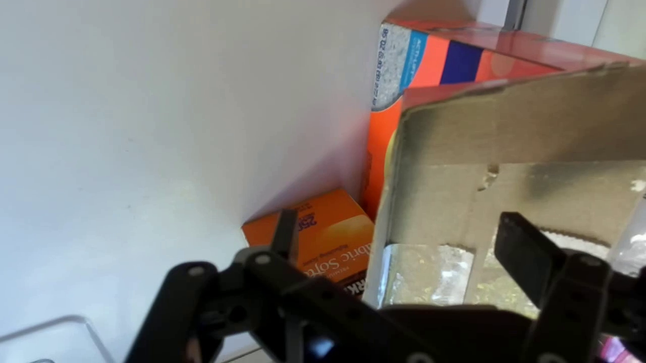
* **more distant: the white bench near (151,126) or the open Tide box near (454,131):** The white bench.
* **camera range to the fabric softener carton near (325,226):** 32 cm.
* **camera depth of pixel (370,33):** 30 cm.
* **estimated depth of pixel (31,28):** 21 cm.
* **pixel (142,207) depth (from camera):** 29 cm.
